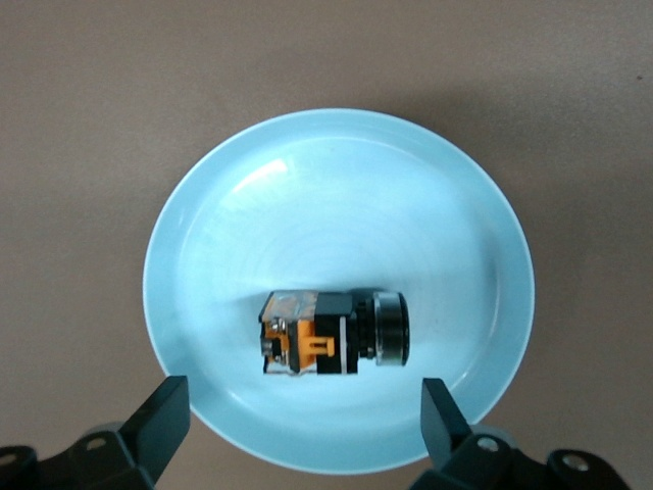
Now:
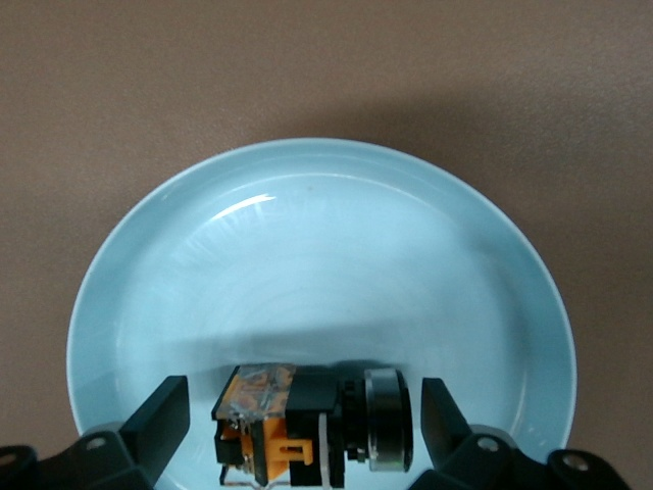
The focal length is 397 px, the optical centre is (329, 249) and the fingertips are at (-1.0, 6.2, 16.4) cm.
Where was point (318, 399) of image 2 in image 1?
[339, 306]
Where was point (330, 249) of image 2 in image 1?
[347, 198]
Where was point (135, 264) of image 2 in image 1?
[193, 211]
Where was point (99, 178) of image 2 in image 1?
[165, 140]
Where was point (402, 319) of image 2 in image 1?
[403, 255]
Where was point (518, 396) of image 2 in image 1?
[492, 319]
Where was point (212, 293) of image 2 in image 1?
[253, 233]
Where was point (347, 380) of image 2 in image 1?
[359, 300]
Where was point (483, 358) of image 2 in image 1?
[465, 287]
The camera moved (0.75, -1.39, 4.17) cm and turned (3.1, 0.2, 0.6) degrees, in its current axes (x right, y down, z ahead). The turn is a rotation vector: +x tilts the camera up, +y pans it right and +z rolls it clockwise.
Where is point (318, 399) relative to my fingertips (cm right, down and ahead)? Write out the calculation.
In image 1: (339, 306)
Lens distortion: small
With the camera's turn undone = (339, 306) rotated by (-3.1, -0.2, -0.6) degrees = (338, 328)
Disparity in y = 328 - 399 = -71 px
Pixels from centre = 328 - 249 = 79 px
Depth = (focal length * move down - pixels from centre * move ahead) / disparity = (397 * (-1.39) - 79 * 4.17) / (-71) = (-551.83 - 329.43) / (-71) = -881.26 / (-71) = 12.4 cm
Right of the camera = (x - centre x) * depth / focal length = (318 - 329) * 12.4 / 397 = -0.3 cm
Down from the camera = (y - centre y) * depth / focal length = (399 - 249) * 12.4 / 397 = 4.7 cm
From the fingertips = (right, down, depth) - fingertips = (-0.3, 4.7, 12.4) - (-1.0, 6.2, 16.4) = (0.7, -1.5, -4.0) cm
Is that point where the fingertips would close? no
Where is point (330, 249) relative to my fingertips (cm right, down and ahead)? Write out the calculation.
In image 1: (347, 198)
Lens distortion: small
With the camera's turn undone = (347, 198) rotated by (-3.1, -0.2, -0.6) degrees = (345, 220)
Disparity in y = 220 - 249 = -29 px
Pixels from centre = 220 - 249 = -29 px
Depth = (focal length * move down - pixels from centre * move ahead) / disparity = (397 * (-1.39) - (-29) * 4.17) / (-29) = (-551.83 - (-120.93)) / (-29) = -430.9 / (-29) = 14.9 cm
Right of the camera = (x - centre x) * depth / focal length = (330 - 329) * 14.9 / 397 = 0.0 cm
Down from the camera = (y - centre y) * depth / focal length = (249 - 249) * 14.9 / 397 = 0.0 cm
From the fingertips = (right, down, depth) - fingertips = (0.0, 0.0, 14.9) - (-1.0, 6.2, 16.4) = (1.0, -6.2, -1.5) cm
Is that point where the fingertips would close? no
